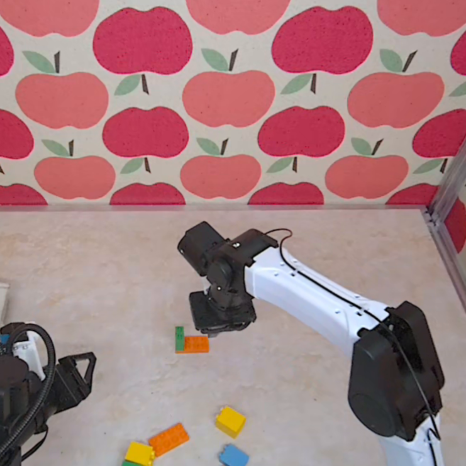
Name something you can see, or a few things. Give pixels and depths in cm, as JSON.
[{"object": "yellow lego brick", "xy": [137, 452], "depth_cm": 84.7}, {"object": "orange lego plate", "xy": [172, 439], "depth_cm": 88.0}]
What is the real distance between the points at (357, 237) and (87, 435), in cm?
73.4
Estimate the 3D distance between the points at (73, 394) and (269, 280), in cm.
31.6
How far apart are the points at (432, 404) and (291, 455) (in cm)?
34.6
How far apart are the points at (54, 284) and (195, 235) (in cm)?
44.1
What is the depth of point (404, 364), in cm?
57.6
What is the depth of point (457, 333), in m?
1.019
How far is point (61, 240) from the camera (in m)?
1.188
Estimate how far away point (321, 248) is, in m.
1.161
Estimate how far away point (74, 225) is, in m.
1.216
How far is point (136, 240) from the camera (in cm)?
118.4
